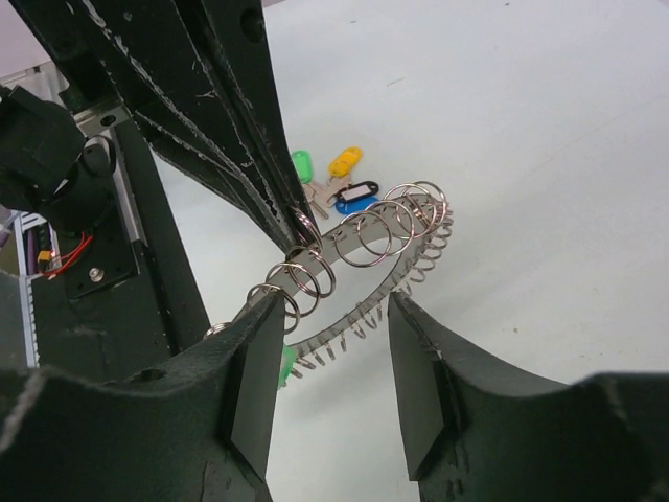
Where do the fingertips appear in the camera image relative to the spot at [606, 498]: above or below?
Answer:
Above.
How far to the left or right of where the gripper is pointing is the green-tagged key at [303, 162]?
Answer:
Left 39 millimetres.
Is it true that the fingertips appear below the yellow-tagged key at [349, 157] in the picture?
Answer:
Yes.
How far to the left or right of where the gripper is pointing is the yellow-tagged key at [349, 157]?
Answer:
Right 13 millimetres.
